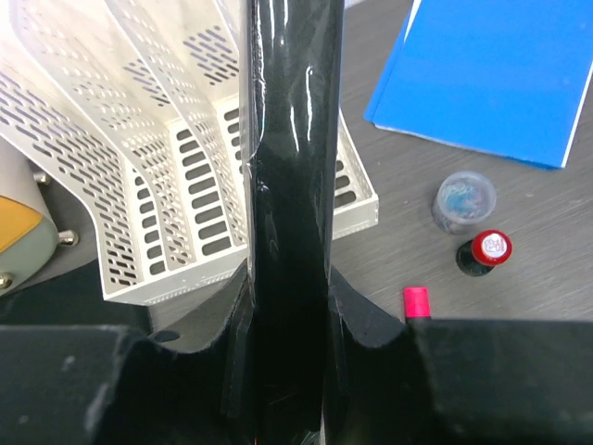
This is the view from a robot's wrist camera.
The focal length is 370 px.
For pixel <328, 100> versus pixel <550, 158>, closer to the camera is pixel <328, 100>.
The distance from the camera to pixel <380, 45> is 53.4 cm.
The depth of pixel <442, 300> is 41.7 cm.
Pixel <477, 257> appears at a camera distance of 36.3 cm.
